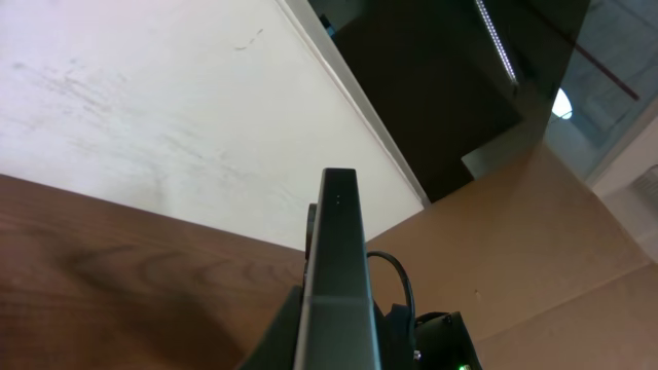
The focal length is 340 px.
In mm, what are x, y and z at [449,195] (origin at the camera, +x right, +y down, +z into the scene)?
(387, 35, 1097)

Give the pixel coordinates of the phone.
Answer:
[337, 278]

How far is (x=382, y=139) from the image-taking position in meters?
0.664

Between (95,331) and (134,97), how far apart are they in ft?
0.858

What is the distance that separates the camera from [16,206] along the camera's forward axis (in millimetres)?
365

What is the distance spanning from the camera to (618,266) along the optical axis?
825mm

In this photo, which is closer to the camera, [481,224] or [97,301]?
[97,301]

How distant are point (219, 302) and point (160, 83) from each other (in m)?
0.370

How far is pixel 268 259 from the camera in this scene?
0.792 meters

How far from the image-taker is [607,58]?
2.706m

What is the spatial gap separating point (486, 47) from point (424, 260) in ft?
2.153

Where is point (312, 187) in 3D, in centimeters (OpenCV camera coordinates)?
(-4.1, 0.5, 68.5)

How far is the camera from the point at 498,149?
103.0 centimetres

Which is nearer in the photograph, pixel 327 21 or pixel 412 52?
pixel 327 21

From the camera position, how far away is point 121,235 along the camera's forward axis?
46.4 cm

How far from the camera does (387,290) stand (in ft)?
3.434

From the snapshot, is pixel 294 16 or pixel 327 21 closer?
pixel 294 16

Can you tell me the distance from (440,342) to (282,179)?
41.3 cm
